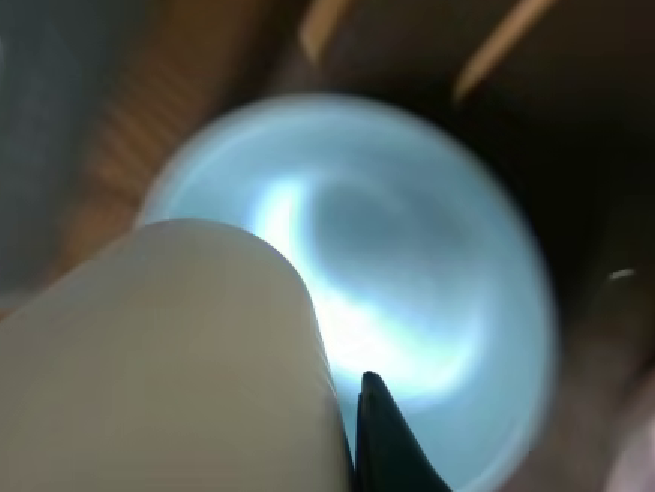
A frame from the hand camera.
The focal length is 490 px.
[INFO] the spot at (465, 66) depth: 14.2 cm
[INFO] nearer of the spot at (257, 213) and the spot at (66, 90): The spot at (257, 213)
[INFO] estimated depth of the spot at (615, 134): 13.3 cm
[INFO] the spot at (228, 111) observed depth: 16.9 cm
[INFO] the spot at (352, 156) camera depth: 14.6 cm
